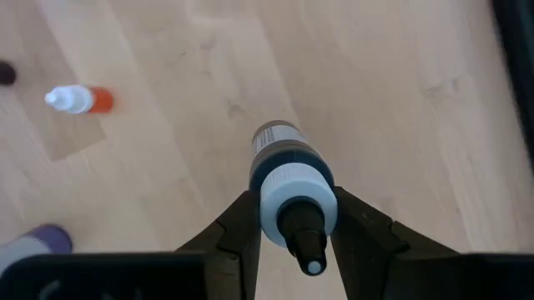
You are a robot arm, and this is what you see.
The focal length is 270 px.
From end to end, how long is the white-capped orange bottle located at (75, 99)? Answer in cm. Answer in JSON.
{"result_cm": 4.5}
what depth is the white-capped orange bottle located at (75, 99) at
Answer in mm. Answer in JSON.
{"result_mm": 166}
